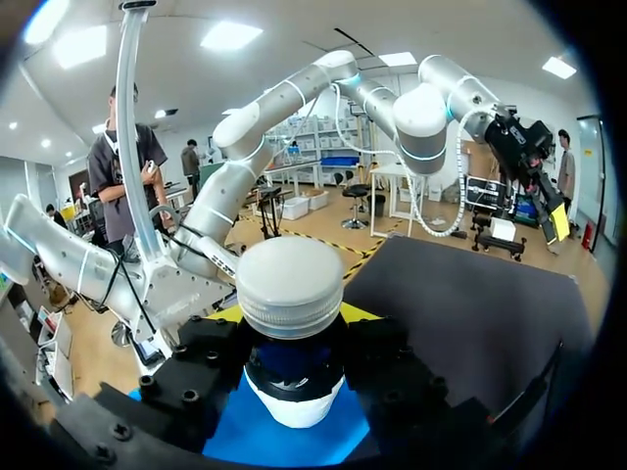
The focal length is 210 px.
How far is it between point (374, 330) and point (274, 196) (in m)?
1.18

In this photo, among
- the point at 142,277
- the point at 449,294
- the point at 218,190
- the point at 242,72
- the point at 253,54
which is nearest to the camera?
the point at 449,294

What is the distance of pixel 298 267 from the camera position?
0.08m

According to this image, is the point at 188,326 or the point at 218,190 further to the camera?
the point at 218,190

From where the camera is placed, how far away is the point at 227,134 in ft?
1.48

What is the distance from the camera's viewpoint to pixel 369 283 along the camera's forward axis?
37.9 centimetres

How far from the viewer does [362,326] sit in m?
0.08

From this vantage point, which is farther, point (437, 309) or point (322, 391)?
point (437, 309)

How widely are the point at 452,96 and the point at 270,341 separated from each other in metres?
0.40

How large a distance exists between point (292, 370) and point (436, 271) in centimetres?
41.7

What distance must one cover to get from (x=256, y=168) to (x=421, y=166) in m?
0.41

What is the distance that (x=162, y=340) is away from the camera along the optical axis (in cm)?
30.8

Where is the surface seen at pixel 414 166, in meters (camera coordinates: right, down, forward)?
(0.230, -0.126, 0.363)

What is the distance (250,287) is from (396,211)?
295.7cm

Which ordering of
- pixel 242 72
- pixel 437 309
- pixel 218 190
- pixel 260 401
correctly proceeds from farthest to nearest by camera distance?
pixel 242 72
pixel 218 190
pixel 437 309
pixel 260 401

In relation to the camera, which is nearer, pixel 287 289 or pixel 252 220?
pixel 287 289

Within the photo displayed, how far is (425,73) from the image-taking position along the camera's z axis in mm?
251

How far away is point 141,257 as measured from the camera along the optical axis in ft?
1.12

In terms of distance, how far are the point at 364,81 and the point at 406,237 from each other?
18.08 inches

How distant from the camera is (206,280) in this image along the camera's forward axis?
42.2cm

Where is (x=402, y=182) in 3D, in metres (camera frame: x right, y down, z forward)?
(1.662, -0.763, 3.082)

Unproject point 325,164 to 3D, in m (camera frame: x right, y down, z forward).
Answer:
(0.515, -1.356, 4.243)

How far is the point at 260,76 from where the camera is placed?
3015 millimetres
